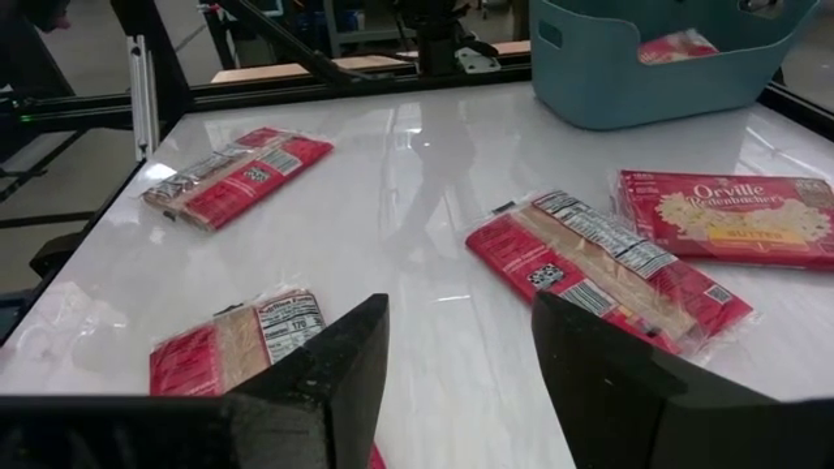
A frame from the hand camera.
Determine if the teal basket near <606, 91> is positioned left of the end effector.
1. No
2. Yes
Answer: 1
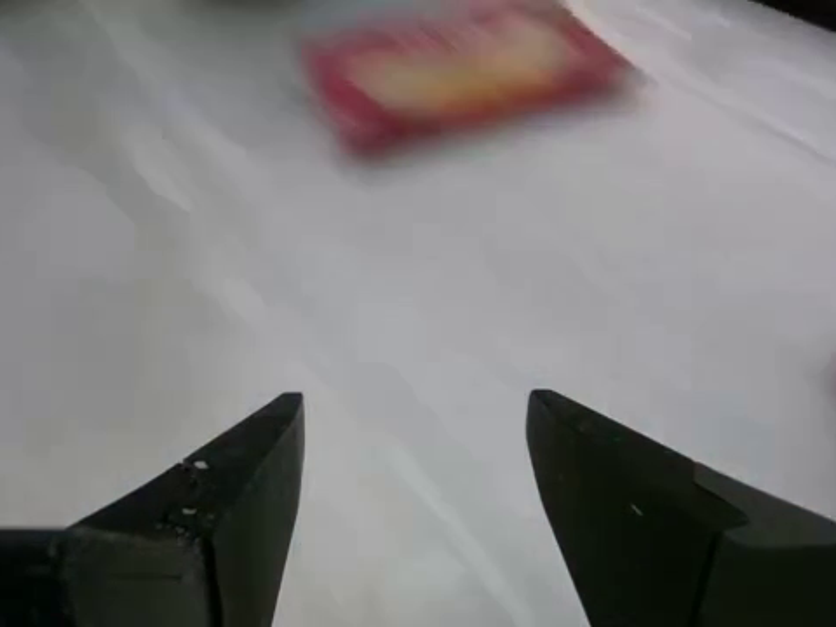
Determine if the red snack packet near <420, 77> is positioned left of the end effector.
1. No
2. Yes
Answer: 1
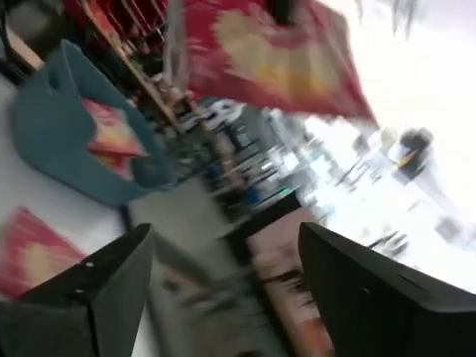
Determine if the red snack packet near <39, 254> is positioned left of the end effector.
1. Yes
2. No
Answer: 1
